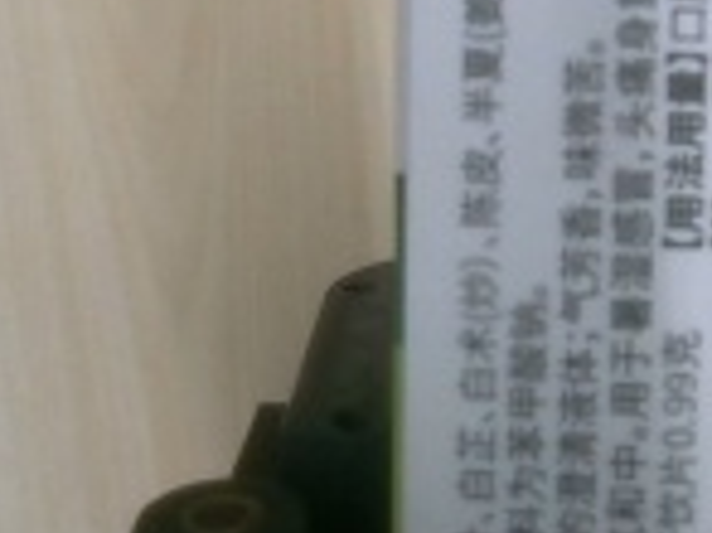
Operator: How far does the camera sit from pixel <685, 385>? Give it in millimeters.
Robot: 62
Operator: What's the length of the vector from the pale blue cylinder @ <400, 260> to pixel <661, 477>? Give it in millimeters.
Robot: no pale blue cylinder in view
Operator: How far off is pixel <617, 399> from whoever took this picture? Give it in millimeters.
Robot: 63
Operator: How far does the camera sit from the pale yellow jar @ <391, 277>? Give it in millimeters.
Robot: pale yellow jar not visible
